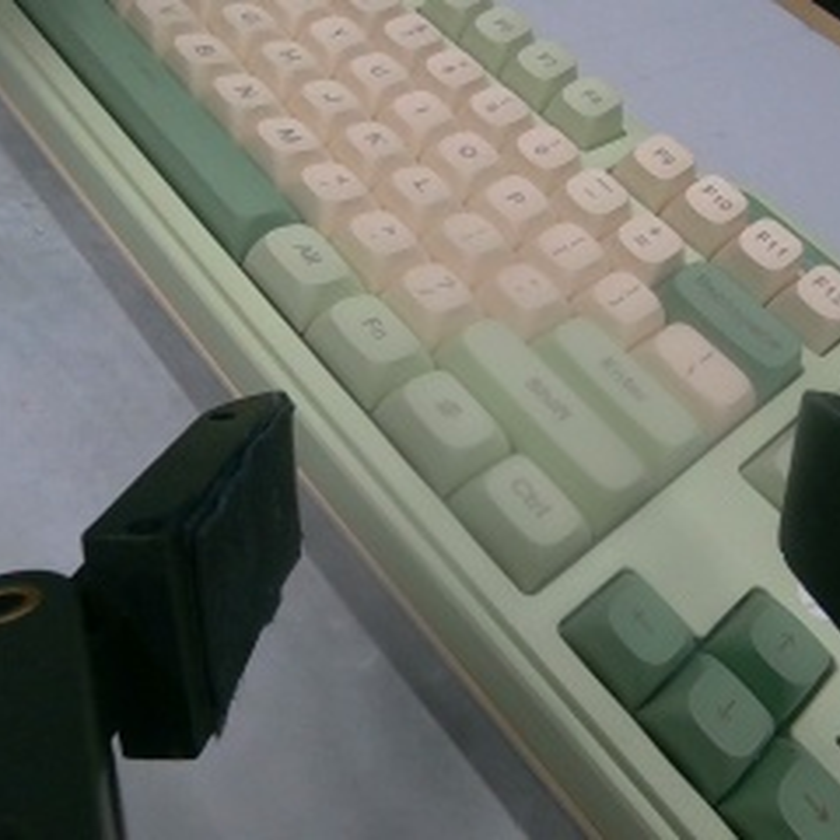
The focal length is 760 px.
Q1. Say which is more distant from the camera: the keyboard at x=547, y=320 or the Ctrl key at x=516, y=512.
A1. The keyboard sits farther back.

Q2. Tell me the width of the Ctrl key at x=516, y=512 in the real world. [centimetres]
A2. 2.2 centimetres wide.

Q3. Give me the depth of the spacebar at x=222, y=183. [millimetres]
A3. It's 168 millimetres away.

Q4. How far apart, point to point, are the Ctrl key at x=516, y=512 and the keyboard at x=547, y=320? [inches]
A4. Somewhere around 2.0 inches.

